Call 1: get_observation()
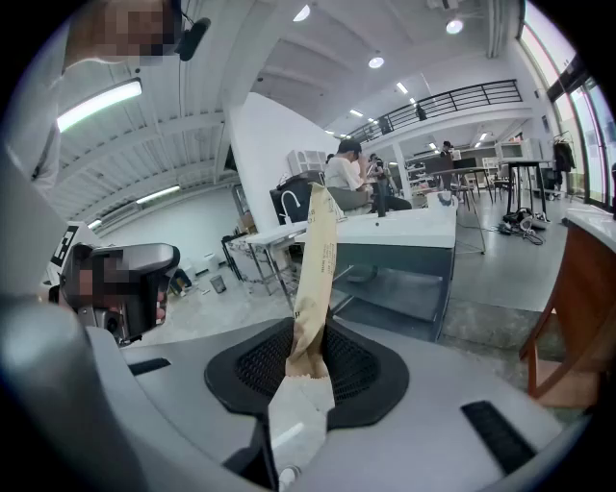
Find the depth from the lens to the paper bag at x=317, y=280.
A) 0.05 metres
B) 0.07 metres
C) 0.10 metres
C
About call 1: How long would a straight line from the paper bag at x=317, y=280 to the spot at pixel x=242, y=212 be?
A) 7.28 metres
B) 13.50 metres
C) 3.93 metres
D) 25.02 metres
C
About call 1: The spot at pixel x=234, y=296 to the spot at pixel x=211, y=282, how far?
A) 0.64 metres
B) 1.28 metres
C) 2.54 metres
A
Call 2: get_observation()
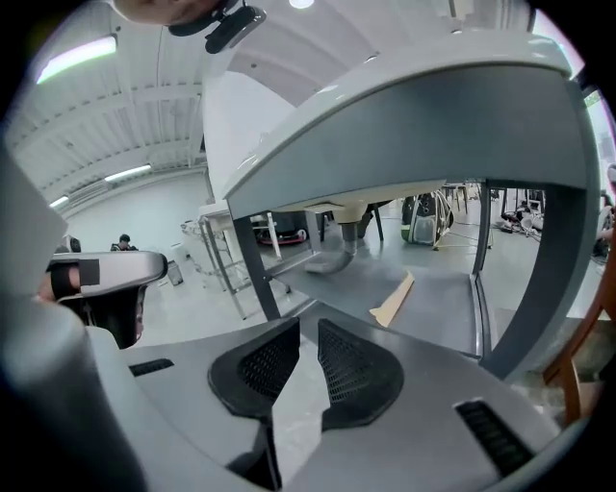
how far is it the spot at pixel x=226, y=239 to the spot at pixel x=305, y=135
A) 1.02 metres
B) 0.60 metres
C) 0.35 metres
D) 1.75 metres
D
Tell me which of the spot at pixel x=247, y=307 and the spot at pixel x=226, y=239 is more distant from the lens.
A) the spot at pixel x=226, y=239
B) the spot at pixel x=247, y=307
A
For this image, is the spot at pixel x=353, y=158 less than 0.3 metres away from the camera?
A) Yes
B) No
A
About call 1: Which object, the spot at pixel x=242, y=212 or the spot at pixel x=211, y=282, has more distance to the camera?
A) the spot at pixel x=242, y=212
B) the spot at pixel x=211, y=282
A
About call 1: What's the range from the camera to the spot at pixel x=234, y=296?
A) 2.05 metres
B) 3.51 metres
A
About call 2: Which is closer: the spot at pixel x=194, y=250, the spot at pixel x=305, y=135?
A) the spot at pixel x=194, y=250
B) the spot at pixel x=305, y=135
B
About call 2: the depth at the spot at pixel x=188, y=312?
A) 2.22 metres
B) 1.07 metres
B
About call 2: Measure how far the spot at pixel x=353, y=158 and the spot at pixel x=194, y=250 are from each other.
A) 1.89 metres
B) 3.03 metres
A
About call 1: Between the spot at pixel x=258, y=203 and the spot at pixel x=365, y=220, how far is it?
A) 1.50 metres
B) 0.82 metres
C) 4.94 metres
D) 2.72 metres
A
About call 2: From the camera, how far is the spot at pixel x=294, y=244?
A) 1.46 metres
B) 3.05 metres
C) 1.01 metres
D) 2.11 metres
A
